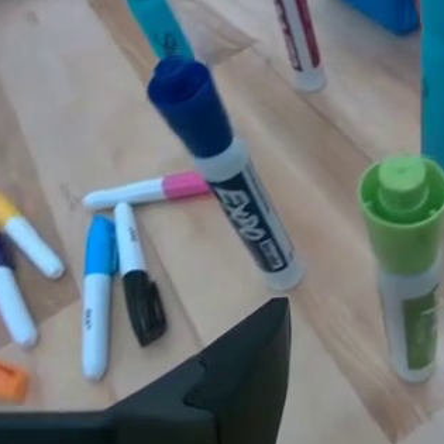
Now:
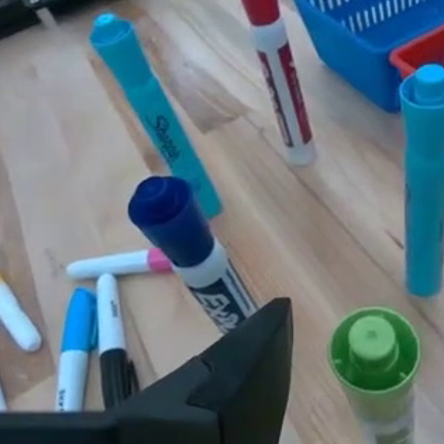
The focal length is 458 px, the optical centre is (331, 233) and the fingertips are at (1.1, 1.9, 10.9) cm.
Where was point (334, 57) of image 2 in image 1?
out of view
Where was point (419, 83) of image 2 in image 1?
out of view
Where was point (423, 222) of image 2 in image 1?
[441, 118]
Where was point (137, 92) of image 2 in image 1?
[143, 6]
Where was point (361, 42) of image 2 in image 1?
out of view
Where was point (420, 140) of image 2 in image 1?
[438, 20]
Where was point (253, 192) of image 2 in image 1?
[263, 119]
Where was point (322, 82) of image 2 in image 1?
[327, 9]
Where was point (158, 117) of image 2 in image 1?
[166, 34]
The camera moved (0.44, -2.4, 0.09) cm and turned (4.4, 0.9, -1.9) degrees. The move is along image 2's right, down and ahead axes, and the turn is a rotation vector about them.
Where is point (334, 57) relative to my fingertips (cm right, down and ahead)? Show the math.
Same point in image 1: out of view, so can't triangulate
Depth by eye ~ 31.7 cm
Right of the camera = (x - centre x) * depth / focal length = (334 - 331) * 31.7 / 458 = 0.2 cm
Down from the camera = (y - centre y) * depth / focal length = (57 - 233) * 31.7 / 458 = -12.2 cm
Offset = (right, down, depth) - fingertips = (0.2, -12.2, 31.7) - (1.1, 1.9, 10.9) = (-0.9, -14.1, 20.8) cm
If I closed now, would that point be between the fingertips? no
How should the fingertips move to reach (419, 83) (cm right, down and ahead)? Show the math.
Same point in image 1: out of view, so can't triangulate
Depth by eye ~ 13.3 cm
Right of the camera = (x - centre x) * depth / focal length = (419 - 331) * 13.3 / 458 = 2.6 cm
Down from the camera = (y - centre y) * depth / focal length = (83 - 233) * 13.3 / 458 = -4.4 cm
Offset = (right, down, depth) - fingertips = (2.6, -4.4, 13.3) - (1.1, 1.9, 10.9) = (1.5, -6.3, 2.4) cm
If I closed now, would that point be between the fingertips? no
